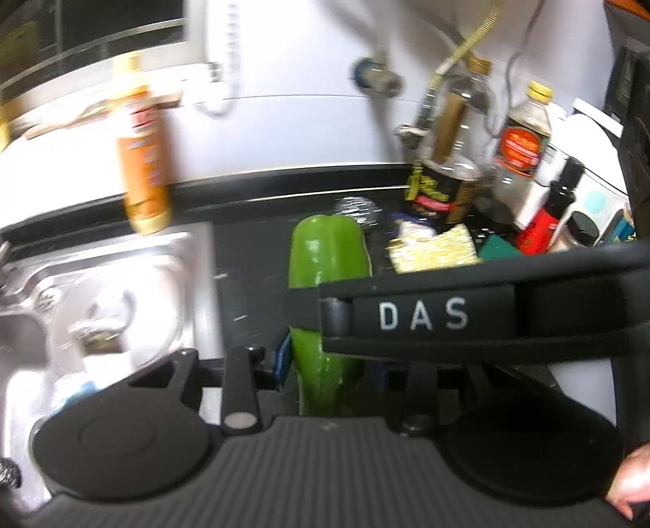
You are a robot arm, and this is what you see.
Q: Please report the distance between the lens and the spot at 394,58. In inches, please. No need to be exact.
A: 14
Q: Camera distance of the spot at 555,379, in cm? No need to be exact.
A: 27
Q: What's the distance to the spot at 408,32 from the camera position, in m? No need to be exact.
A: 0.33
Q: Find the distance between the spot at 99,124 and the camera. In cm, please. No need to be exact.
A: 29
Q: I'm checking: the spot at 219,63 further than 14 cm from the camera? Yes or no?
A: yes
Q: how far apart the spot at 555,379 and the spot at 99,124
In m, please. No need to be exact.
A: 0.67
